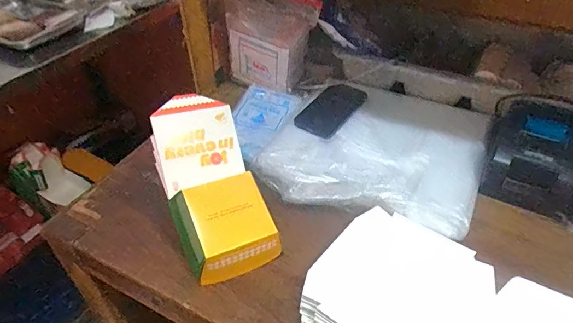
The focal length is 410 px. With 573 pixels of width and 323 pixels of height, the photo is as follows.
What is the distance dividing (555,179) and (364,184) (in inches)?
9.79

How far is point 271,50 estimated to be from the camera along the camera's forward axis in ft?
2.305

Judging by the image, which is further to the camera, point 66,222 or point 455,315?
point 66,222

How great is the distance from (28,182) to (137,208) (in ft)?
2.333

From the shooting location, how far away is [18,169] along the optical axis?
3.582 feet

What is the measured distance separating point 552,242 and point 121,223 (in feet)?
1.906

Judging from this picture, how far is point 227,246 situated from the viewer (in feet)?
1.524

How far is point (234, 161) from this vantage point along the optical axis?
0.561 m

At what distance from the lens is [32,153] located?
3.821ft

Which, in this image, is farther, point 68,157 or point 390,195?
point 68,157

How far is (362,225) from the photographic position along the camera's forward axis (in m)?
0.528

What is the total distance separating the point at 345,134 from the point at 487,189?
0.228 m

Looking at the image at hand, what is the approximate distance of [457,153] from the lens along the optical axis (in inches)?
25.19

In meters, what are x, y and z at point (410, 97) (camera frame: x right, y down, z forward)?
(0.220, -0.113, 0.728)

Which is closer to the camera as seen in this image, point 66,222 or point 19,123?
point 66,222

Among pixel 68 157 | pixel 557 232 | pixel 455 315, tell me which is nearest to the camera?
pixel 455 315

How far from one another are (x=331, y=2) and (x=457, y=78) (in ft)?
0.819

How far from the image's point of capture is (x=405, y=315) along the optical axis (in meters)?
0.445

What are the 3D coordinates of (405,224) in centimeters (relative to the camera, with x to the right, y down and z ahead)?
(15.5, 8.2, 52.9)

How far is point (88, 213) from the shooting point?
57.7 cm

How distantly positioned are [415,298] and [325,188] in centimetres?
17.8

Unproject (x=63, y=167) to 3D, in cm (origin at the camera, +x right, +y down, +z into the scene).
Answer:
(-72.7, 1.9, 133.0)

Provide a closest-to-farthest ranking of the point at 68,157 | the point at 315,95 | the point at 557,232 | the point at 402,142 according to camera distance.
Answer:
the point at 557,232 < the point at 402,142 < the point at 315,95 < the point at 68,157
